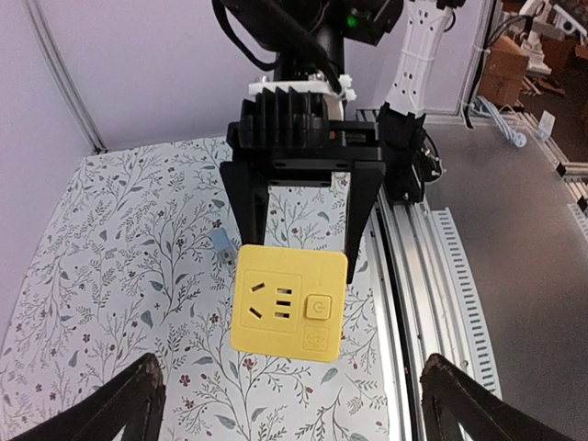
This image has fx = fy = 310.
width of the yellow cube-shaped plastic socket block seen at (x=288, y=300) in scene	5.8 centimeters
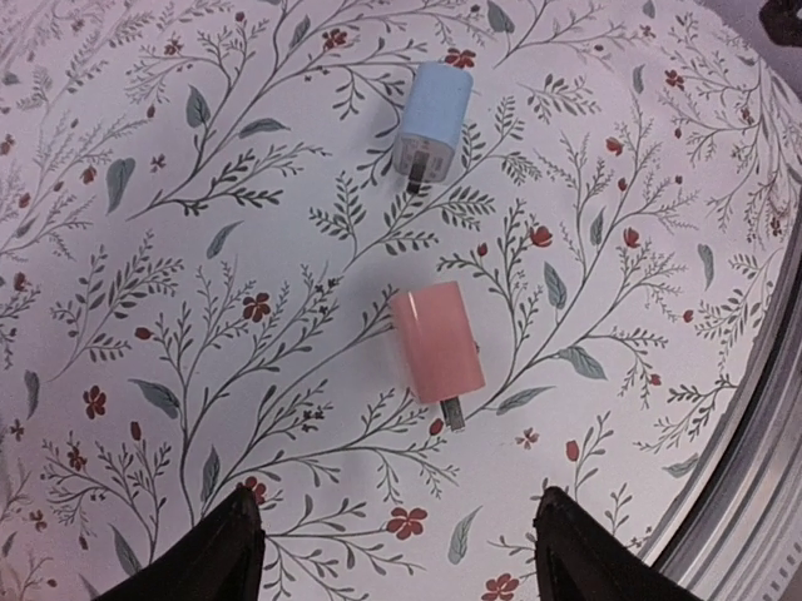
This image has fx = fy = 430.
width of the pink charger plug seen at (x=430, y=316) in scene	2.5 centimeters
